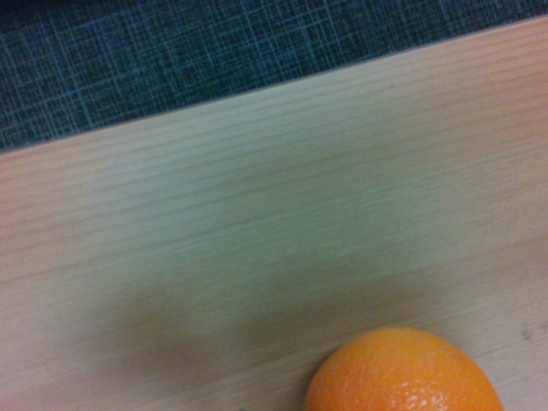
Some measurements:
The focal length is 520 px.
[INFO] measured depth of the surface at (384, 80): 6.2 inches.
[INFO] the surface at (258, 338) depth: 6.0 inches.
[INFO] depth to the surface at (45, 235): 5.8 inches.
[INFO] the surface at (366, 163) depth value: 6.2 inches.
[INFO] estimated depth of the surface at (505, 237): 6.4 inches.
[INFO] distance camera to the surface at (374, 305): 6.2 inches.
